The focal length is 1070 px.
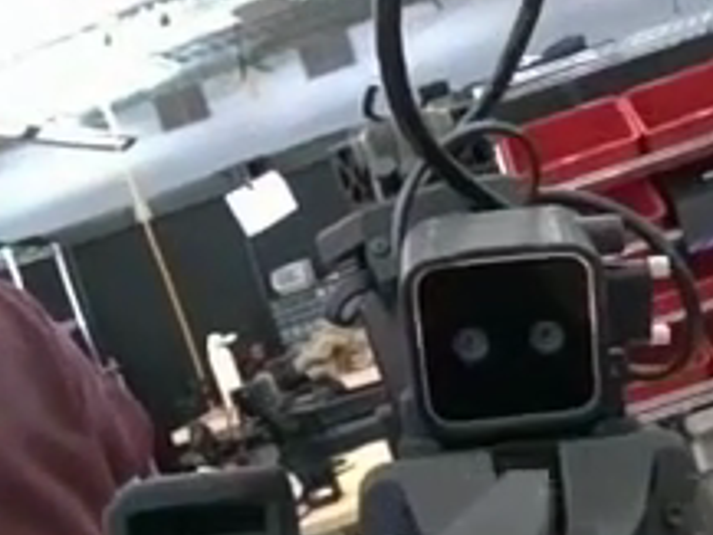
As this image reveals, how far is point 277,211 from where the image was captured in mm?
4820

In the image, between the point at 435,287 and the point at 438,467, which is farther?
the point at 435,287

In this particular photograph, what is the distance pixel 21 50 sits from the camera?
15.813 feet

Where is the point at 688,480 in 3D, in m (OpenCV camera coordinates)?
(0.071, 0.046, 0.217)

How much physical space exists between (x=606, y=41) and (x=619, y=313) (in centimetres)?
444.2

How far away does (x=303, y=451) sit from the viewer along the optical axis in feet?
7.20

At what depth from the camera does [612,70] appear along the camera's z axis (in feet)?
13.89

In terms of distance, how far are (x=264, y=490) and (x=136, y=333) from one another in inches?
185.07

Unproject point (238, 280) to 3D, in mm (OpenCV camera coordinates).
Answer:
(-496, 65, 4810)

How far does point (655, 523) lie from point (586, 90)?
421.8 cm

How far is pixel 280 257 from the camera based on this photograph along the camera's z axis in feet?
15.75

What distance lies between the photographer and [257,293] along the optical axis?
15.709 feet

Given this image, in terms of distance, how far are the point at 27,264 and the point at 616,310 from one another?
4923mm

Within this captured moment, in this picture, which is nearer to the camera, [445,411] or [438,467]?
[438,467]

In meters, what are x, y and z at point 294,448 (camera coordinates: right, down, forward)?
(-0.120, 0.370, 2.197)

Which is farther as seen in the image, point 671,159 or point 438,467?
point 671,159

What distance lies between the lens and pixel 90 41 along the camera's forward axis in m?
4.86

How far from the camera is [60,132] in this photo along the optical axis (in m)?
5.16

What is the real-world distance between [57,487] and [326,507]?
0.80 metres

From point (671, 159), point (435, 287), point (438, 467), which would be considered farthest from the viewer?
point (671, 159)

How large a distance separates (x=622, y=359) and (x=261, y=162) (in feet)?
15.70

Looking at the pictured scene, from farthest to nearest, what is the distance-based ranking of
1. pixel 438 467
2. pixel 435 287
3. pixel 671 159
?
pixel 671 159, pixel 435 287, pixel 438 467

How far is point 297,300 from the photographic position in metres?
4.77
